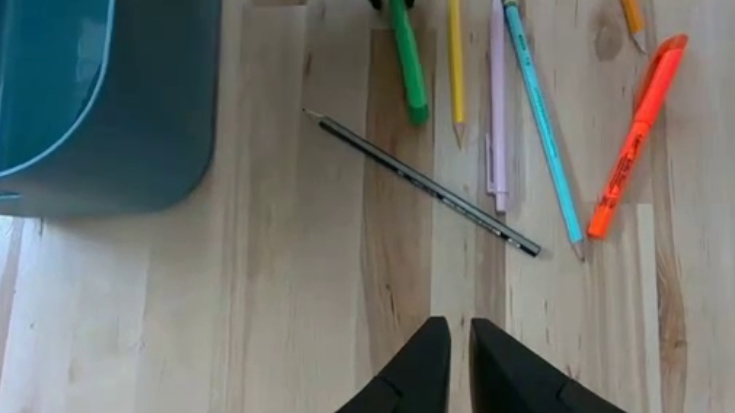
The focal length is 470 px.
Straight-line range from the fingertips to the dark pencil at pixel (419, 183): 19.3 centimeters.
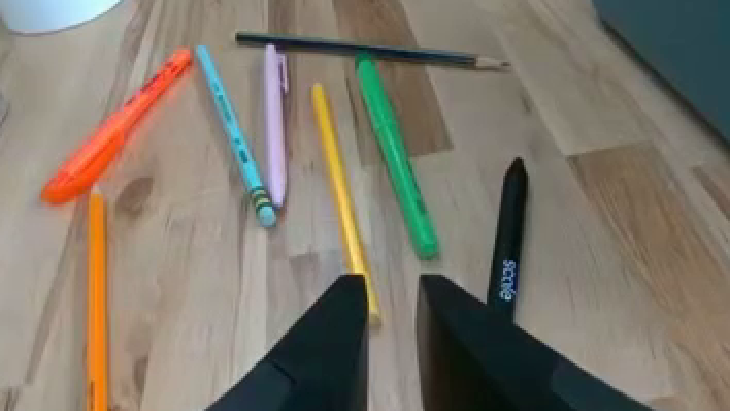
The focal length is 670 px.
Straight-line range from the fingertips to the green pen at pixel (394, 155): 19.5 centimeters.
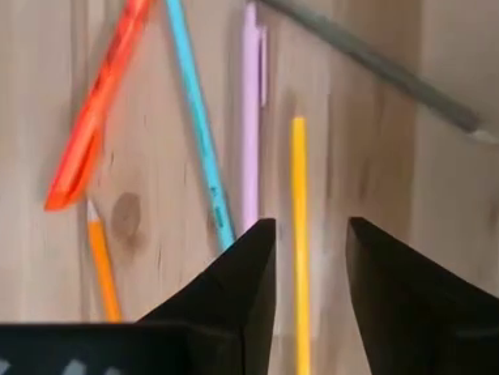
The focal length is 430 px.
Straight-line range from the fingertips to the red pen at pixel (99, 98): 16.4 centimeters.
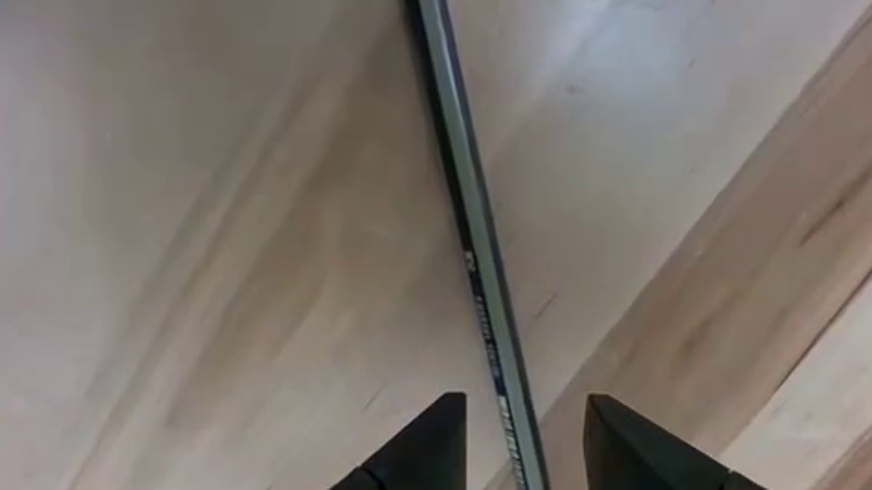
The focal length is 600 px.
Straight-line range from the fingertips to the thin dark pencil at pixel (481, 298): 3.4 centimeters.
